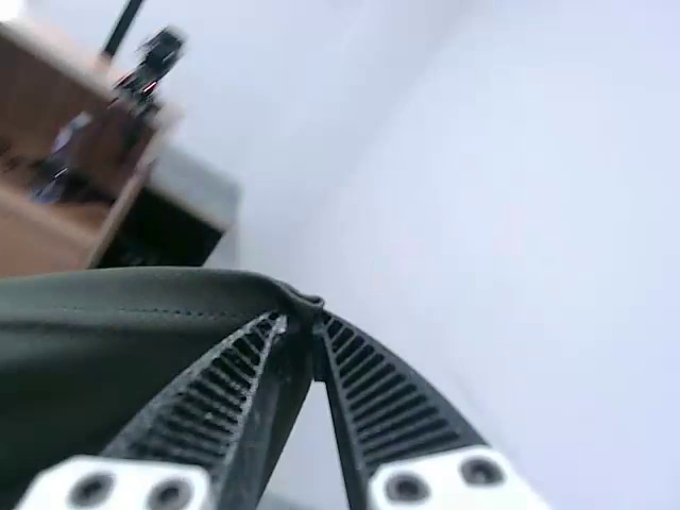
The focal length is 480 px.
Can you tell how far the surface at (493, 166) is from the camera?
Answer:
Approximately 73.7 cm.
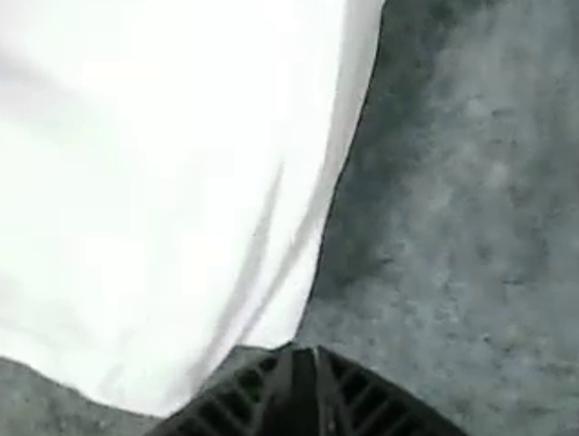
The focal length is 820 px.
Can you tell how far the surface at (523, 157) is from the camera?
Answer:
Approximately 15.5 cm.
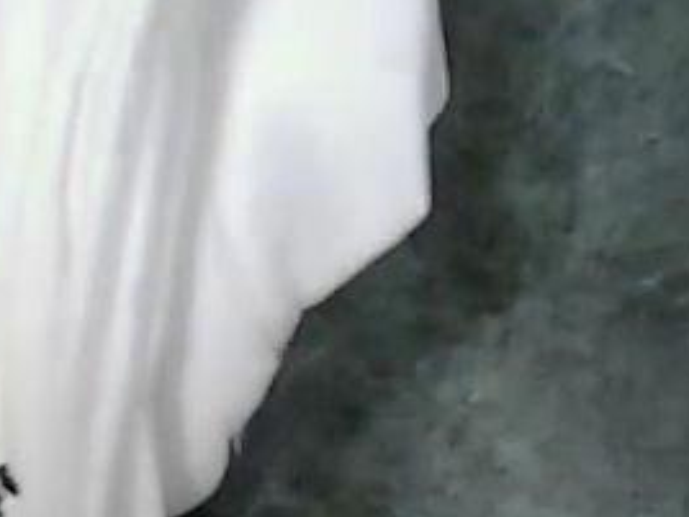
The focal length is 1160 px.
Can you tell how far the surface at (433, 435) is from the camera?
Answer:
Approximately 14.8 cm.
